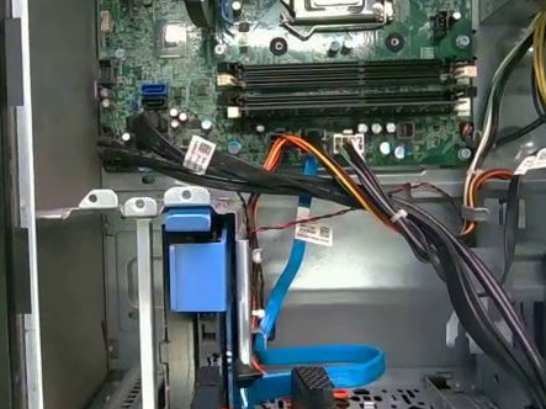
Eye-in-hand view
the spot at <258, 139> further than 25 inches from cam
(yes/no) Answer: no
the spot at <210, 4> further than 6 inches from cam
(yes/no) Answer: yes
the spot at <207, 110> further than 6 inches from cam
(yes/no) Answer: yes
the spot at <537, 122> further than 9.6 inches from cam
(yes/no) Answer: yes
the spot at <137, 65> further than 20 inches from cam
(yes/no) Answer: no
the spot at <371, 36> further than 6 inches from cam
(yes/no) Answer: yes
